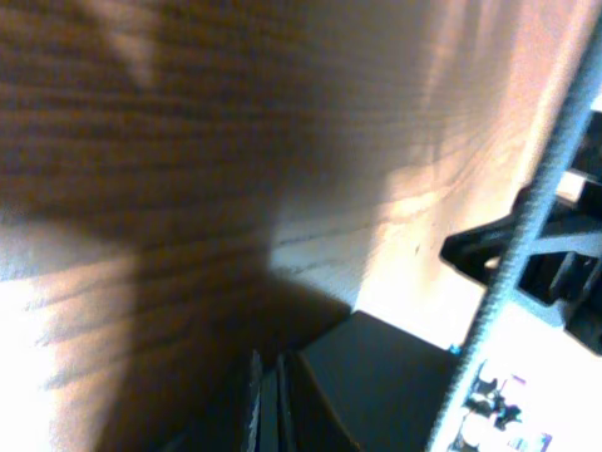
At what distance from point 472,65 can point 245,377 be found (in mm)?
338

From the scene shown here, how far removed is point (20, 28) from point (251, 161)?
0.081m

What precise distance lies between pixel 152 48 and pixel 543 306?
242mm

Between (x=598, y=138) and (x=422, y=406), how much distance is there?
0.174 metres

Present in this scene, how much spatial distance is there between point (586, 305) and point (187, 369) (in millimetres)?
223

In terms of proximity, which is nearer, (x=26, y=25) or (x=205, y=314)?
(x=26, y=25)

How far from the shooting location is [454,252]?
23.6 cm

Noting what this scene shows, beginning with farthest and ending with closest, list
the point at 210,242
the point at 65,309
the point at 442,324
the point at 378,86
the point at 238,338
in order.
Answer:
1. the point at 442,324
2. the point at 378,86
3. the point at 238,338
4. the point at 210,242
5. the point at 65,309

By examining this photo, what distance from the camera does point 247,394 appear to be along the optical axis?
0.071 metres

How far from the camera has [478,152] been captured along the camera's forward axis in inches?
18.65

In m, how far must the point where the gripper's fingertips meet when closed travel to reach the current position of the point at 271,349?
0.116

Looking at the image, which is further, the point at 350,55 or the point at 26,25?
the point at 350,55

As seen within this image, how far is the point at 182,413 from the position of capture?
0.160 meters

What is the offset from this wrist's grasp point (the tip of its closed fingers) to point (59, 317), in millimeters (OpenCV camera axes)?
(-55, -10, 5)

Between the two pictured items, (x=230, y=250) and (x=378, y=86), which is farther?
(x=378, y=86)

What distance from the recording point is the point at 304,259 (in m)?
0.204

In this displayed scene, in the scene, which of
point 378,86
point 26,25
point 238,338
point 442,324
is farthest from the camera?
point 442,324

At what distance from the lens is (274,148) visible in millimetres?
153

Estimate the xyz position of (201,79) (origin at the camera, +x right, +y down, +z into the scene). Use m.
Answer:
(-0.029, -0.042, 0.114)

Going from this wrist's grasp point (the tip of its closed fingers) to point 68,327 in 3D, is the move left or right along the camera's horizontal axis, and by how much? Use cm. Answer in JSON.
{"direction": "left", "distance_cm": 5.4}

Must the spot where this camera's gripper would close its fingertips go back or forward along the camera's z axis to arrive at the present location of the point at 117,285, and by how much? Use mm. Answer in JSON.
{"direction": "forward", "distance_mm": 18}

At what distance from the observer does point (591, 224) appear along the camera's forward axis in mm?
229

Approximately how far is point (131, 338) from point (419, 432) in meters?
0.123

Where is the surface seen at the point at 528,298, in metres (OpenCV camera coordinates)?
(0.130, 0.041, 0.241)

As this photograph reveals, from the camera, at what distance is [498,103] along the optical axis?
475mm

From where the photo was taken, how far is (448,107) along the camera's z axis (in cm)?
32.0

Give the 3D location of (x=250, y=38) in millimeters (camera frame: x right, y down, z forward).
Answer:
(-16, -58, 125)
